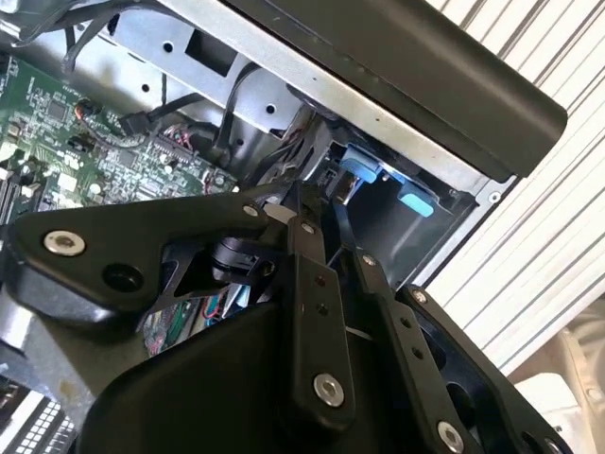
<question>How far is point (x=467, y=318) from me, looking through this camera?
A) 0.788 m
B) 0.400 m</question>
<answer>B)</answer>
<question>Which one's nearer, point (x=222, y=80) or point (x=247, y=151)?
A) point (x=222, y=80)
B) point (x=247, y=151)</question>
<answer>A)</answer>
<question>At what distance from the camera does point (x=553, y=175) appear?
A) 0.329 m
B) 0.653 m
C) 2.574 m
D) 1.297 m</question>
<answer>A)</answer>
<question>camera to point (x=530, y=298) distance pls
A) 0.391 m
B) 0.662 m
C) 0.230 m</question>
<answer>A)</answer>
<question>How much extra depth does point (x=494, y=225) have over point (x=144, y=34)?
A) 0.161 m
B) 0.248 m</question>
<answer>A)</answer>
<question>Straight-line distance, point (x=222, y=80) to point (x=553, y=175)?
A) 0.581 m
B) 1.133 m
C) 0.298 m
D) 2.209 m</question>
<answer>C)</answer>
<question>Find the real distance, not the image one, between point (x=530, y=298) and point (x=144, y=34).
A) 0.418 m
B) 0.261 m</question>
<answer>A)</answer>
